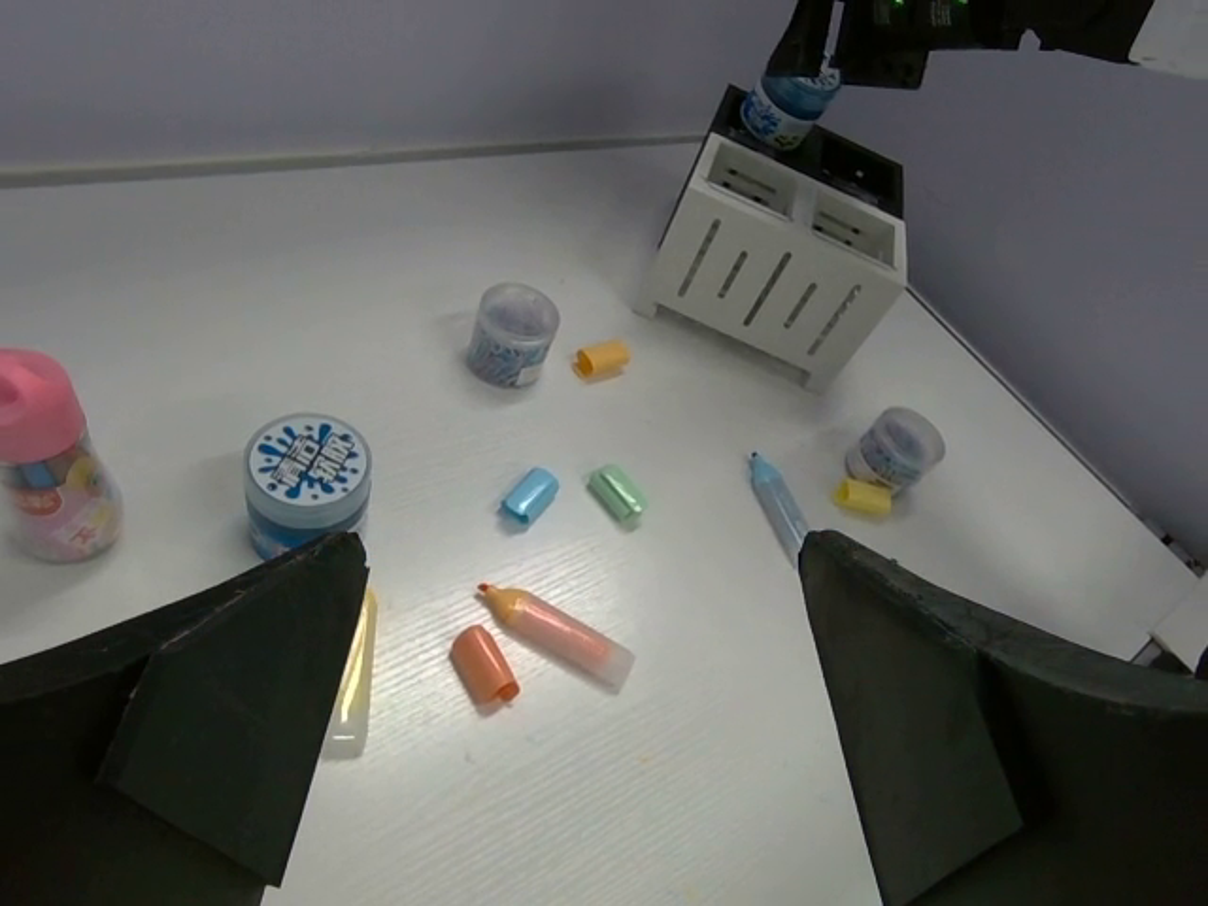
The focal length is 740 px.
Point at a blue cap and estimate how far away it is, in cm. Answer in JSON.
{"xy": [535, 491], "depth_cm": 48.3}
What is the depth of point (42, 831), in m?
0.069
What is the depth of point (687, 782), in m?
0.414
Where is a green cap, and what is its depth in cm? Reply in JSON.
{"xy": [614, 489], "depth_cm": 50.6}
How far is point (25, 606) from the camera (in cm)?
35.9
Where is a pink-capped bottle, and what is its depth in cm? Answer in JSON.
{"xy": [61, 491], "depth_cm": 33.4}
